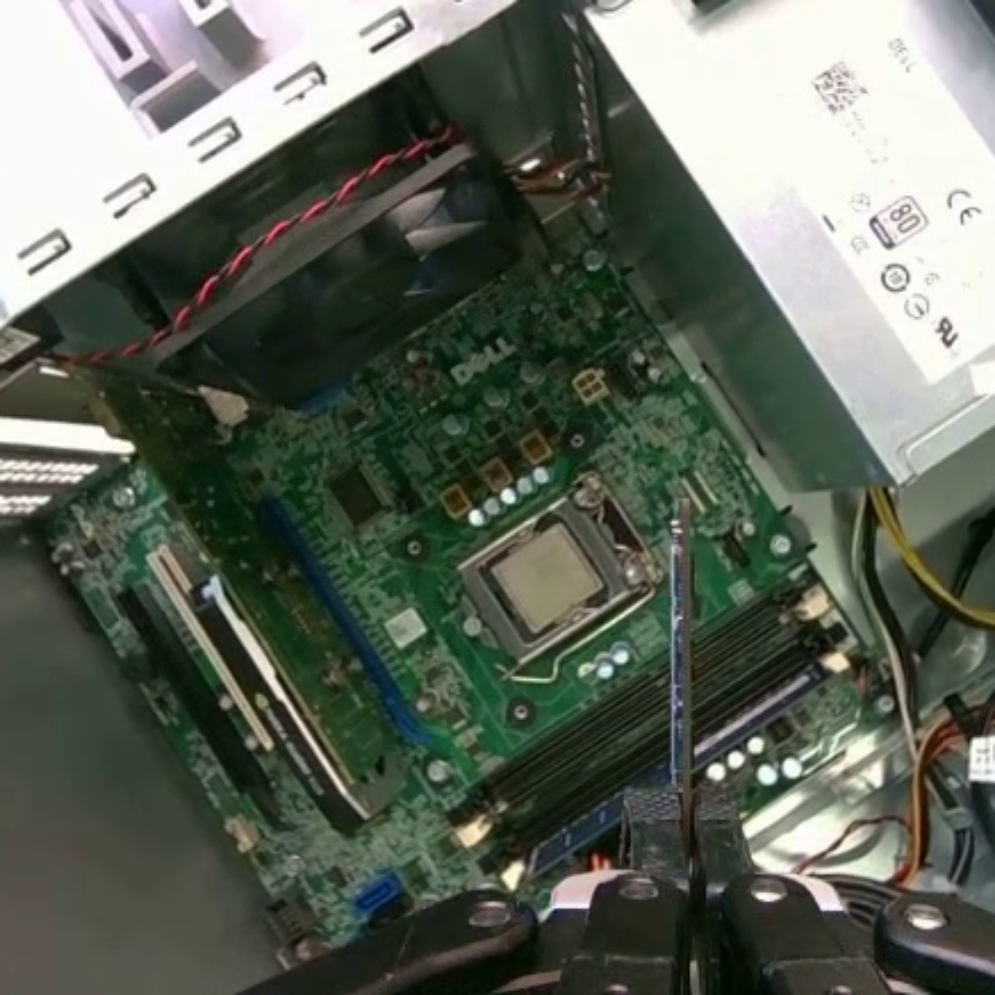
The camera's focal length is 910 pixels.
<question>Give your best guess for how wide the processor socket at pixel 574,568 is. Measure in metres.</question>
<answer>0.066 metres.</answer>
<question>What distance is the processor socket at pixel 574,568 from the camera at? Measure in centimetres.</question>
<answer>34.2 centimetres.</answer>
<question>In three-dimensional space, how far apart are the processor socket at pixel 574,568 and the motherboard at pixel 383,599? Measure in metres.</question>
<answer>0.075 metres.</answer>
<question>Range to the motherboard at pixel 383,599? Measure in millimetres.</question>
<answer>347 millimetres.</answer>
